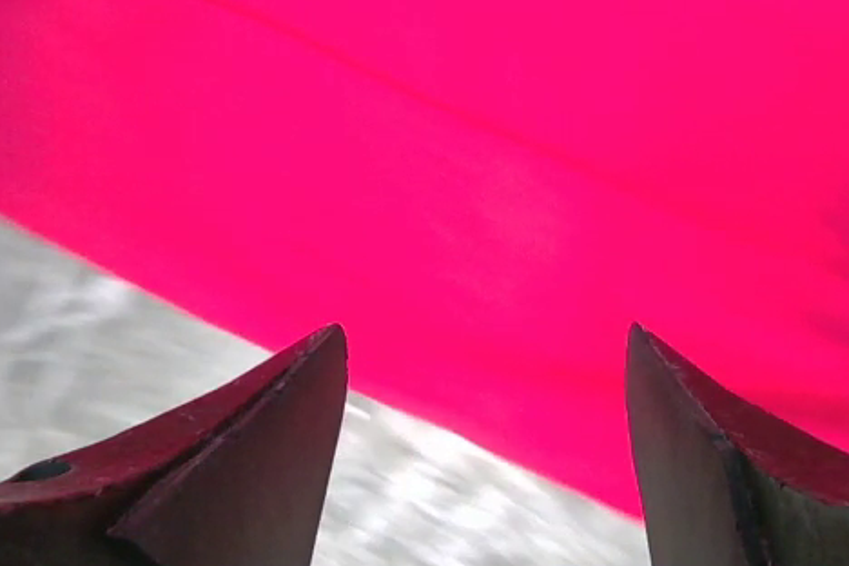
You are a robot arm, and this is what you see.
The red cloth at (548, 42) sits 127 millimetres from the gripper's fingertips.
